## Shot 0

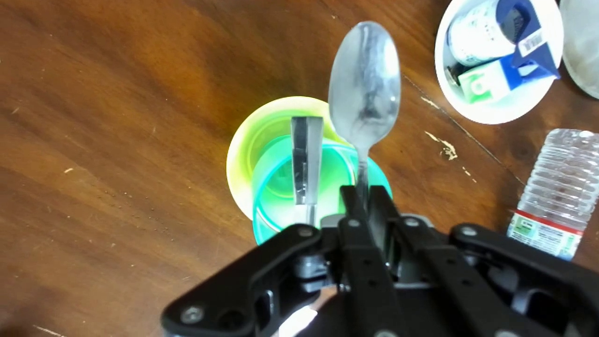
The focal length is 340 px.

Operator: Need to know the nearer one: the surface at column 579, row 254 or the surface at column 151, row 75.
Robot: The surface at column 151, row 75.
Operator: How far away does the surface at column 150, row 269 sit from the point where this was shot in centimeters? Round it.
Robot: 34cm.
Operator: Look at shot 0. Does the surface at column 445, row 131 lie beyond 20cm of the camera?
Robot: Yes.
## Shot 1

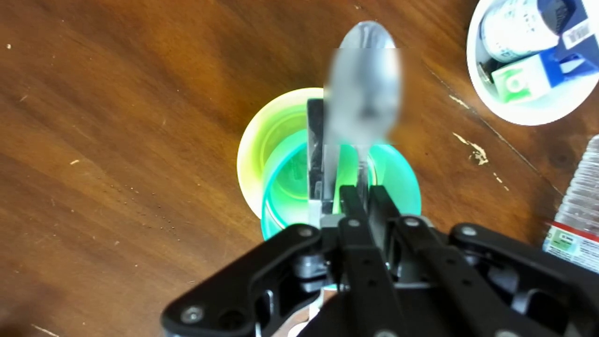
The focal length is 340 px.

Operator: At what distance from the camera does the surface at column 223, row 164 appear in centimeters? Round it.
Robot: 31cm.
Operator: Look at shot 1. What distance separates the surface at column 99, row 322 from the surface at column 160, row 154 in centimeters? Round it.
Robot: 17cm.
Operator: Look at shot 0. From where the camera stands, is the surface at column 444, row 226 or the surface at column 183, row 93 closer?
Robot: The surface at column 183, row 93.
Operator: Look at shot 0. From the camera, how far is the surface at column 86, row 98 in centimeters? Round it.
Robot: 29cm.
